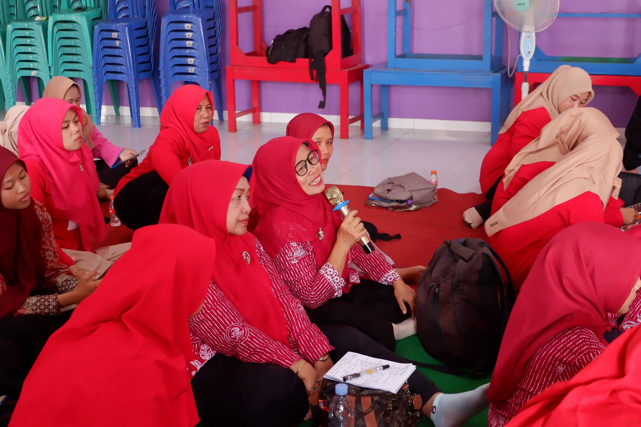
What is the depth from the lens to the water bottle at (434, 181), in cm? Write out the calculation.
Edges: (434, 170), (434, 199)
Physical size across the view ≈ 15.8 cm
Size in the image = 199 − 170 = 29 px
Focal length ≈ 940 px
Distance = focal length × physical size ÷ size in the image = 940 × 15.8 ÷ 29 = 512.1 cm
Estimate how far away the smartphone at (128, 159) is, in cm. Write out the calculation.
Edges: (110, 167), (145, 151)
Physical size across the view ≈ 19.8 cm
Size in the image = √((145 − 110)² + (167 − 151)²) = 38 px
Distance = focal length × physical size ÷ size in the image = 940 × 19.8 ÷ 38 = 489.8 cm
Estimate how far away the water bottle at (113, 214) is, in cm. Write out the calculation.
Edges: (111, 195), (119, 226)
Physical size across the view ≈ 16.2 cm
Size in the image = √((119 − 111)² + (226 − 195)²) = 32 px
Distance = focal length × physical size ÷ size in the image = 940 × 16.2 ÷ 32 = 475.9 cm
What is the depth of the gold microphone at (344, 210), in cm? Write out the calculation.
Edges: (327, 188), (374, 249)
Physical size across the view ≈ 26.1 cm
Size in the image = √((374 − 327)² + (249 − 188)²) = 77 px
Distance = focal length × physical size ÷ size in the image = 940 × 26.1 ÷ 77 = 318.6 cm
